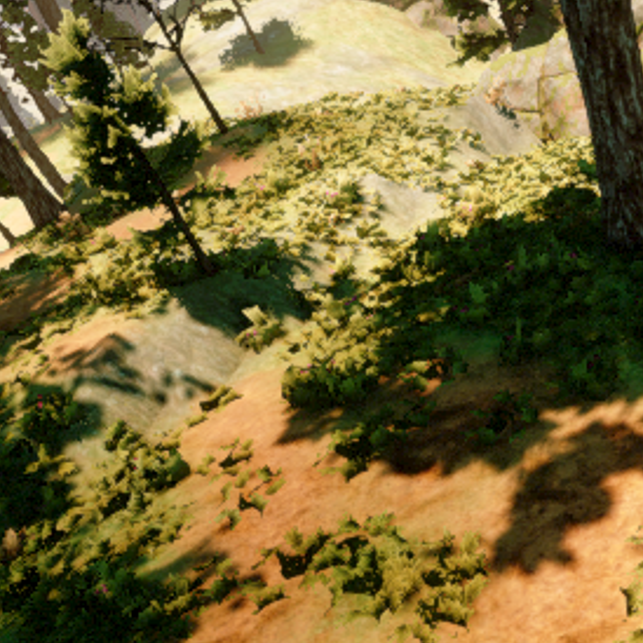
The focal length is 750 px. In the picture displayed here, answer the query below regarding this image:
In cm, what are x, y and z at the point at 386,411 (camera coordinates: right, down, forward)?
(72, 99, 796)

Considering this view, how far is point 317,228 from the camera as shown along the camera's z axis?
13.1m

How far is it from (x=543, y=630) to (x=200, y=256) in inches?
322

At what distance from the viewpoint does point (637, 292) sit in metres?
8.20

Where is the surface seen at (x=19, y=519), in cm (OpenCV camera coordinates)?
(-336, 230, 885)

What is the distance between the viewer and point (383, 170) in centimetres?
1580

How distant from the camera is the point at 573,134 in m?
19.3

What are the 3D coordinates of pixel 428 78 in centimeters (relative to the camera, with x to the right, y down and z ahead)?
(692, -1480, 4787)

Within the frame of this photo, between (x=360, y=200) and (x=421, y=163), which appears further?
(x=421, y=163)

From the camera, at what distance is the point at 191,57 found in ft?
176

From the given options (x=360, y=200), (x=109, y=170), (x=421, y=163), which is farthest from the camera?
(x=421, y=163)

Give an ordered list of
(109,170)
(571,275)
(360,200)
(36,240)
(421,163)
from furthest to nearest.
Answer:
(36,240), (421,163), (360,200), (109,170), (571,275)

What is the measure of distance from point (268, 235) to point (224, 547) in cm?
715

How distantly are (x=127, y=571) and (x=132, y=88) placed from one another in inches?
242

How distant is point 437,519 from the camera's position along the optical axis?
6.06 m

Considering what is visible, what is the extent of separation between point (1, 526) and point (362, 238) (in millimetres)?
7251

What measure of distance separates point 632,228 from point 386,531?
5.45 m

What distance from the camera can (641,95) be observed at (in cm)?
867

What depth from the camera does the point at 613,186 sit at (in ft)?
30.2

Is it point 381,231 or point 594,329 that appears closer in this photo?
point 594,329

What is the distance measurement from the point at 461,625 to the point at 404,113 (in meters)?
15.6

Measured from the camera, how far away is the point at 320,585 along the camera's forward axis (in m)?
5.92

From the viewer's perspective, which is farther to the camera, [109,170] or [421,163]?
[421,163]
